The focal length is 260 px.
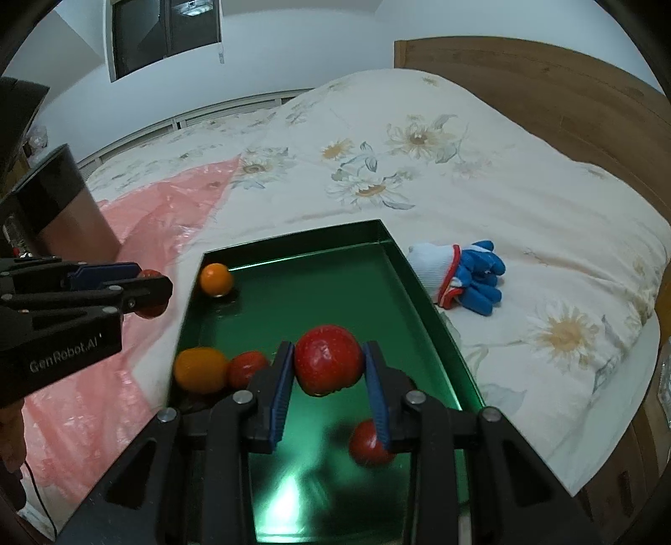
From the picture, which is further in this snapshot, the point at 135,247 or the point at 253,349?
the point at 135,247

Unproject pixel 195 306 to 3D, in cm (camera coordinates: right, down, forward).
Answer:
(-13.7, 2.7, 23.8)

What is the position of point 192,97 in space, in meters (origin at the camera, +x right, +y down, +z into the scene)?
(-1.024, -1.371, 1.365)

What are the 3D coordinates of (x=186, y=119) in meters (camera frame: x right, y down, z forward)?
(-1.096, -1.242, 1.470)

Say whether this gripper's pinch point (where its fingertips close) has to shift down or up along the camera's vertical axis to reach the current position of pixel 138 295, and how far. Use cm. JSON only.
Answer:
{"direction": "up", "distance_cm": 2.9}

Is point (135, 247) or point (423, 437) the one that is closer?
point (423, 437)

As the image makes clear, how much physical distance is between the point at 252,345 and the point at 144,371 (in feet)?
0.387

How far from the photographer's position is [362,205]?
0.372m

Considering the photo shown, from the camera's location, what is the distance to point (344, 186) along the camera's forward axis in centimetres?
42.5

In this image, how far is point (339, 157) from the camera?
512mm

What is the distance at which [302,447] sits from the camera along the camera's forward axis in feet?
0.500

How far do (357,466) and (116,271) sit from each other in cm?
20.7

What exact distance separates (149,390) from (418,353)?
244 mm

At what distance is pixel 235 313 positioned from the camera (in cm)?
25.2

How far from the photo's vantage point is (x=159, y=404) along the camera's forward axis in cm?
17.1

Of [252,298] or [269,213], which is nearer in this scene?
[252,298]

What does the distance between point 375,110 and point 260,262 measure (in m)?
0.533

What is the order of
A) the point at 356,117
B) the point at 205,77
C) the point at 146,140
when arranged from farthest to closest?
the point at 146,140 > the point at 205,77 > the point at 356,117

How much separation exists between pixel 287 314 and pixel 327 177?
316 millimetres

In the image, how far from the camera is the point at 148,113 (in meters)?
1.298

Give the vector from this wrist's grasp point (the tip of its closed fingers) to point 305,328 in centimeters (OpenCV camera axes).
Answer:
(-2.2, 0.7, 10.2)

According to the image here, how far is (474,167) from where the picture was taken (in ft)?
1.268

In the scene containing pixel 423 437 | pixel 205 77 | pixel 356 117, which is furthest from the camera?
pixel 205 77

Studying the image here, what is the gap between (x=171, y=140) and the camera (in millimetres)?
990

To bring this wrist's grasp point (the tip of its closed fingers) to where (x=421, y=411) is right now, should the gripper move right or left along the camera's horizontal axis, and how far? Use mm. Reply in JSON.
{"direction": "right", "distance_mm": 26}

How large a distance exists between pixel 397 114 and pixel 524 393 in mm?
632

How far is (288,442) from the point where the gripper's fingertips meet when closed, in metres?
0.088
